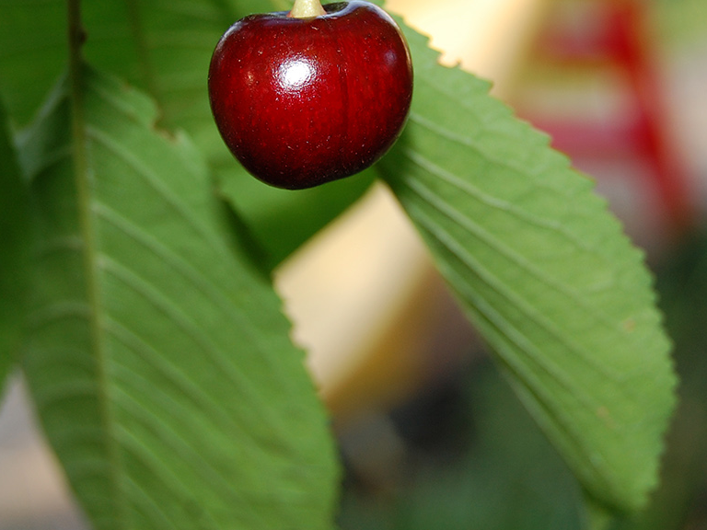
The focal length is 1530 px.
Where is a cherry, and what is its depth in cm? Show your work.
Location: (310, 91)
Edge pixels: (214, 120), (411, 63)
Apparent size = √((411 - 214)² + (120 - 63)²) = 205 px
True size ≈ 2.3 cm
Distance = focal length · true size / apparent size = 1530 · 2.3 / 205 = 17.2 cm
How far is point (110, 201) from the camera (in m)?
0.224
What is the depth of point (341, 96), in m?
0.171
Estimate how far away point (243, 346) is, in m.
0.226
